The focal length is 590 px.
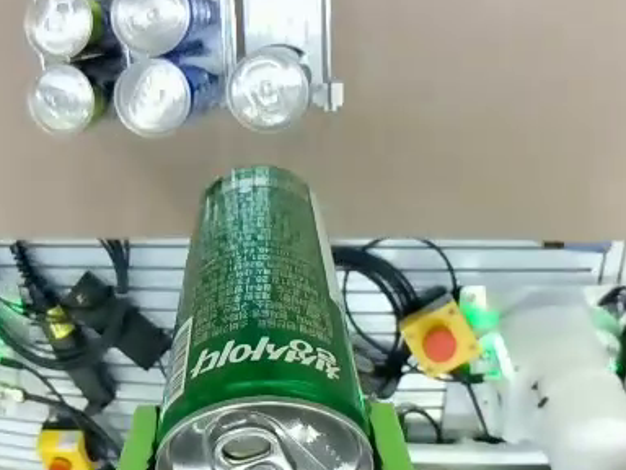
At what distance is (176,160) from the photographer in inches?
20.84

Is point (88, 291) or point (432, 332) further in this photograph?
point (88, 291)

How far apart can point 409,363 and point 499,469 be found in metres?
0.21

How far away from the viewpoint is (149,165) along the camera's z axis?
1.745 feet

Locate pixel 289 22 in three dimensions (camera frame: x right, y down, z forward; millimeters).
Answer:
(-18, -177, 473)

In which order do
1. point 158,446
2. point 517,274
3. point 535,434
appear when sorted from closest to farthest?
point 158,446 → point 535,434 → point 517,274

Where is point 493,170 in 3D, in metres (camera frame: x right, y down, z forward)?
(0.164, -0.059, 0.525)

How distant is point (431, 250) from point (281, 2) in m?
0.36

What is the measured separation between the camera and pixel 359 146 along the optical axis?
20.47 inches

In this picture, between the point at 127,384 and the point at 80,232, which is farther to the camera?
the point at 127,384

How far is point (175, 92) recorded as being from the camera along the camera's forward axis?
367 millimetres

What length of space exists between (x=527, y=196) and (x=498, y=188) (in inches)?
1.21

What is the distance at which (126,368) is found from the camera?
785 mm

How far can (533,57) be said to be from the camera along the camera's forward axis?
0.48 meters

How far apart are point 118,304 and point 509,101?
51.9 cm

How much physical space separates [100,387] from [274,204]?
26.68 inches

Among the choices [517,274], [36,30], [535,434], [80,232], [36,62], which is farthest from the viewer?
[517,274]

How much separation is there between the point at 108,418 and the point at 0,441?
0.23 meters

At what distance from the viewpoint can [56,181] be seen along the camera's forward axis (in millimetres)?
539

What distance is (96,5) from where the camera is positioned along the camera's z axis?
1.227 feet

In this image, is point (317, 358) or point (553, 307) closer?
point (317, 358)

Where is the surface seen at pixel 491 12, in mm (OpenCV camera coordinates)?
(154, -190, 472)

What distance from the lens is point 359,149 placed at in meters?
0.52
